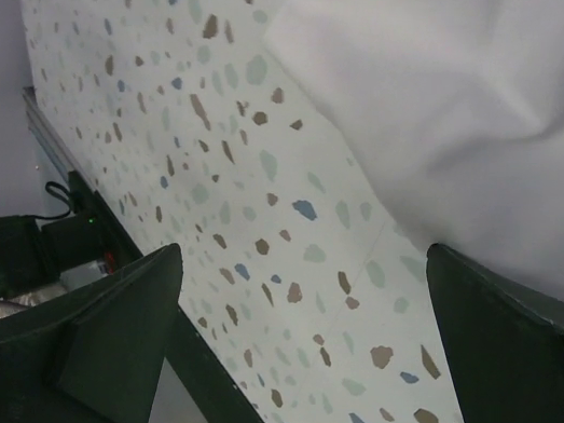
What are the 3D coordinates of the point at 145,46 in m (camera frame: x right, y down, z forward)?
(-0.108, -0.131, 0.339)

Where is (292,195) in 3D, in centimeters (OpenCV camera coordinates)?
(0.7, -0.9, 25.5)

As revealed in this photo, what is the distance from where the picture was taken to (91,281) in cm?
69.1

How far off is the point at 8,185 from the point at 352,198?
751mm

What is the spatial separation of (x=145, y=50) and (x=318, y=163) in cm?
19.9

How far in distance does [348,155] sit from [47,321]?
0.514 feet

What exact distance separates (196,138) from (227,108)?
52 millimetres

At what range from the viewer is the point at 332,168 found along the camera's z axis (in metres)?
0.222

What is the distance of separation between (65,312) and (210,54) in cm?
22.1

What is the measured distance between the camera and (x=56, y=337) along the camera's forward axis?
0.078 m

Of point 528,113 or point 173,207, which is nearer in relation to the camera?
point 528,113

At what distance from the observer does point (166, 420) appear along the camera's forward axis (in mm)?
634

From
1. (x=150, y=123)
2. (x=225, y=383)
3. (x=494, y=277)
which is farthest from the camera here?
(x=225, y=383)

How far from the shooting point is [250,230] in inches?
11.92

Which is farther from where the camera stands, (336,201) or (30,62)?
(30,62)

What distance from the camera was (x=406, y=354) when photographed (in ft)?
0.729

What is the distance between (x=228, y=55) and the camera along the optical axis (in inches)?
10.28

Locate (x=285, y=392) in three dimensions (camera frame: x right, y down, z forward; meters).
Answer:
(0.003, 0.143, 0.337)

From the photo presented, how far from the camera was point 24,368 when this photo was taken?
70mm

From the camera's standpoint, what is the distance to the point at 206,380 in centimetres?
45.0

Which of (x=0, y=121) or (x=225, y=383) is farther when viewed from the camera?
(x=0, y=121)

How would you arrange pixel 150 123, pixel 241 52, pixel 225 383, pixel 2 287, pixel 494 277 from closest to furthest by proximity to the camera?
pixel 494 277, pixel 241 52, pixel 150 123, pixel 225 383, pixel 2 287

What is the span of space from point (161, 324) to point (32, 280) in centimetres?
41.9
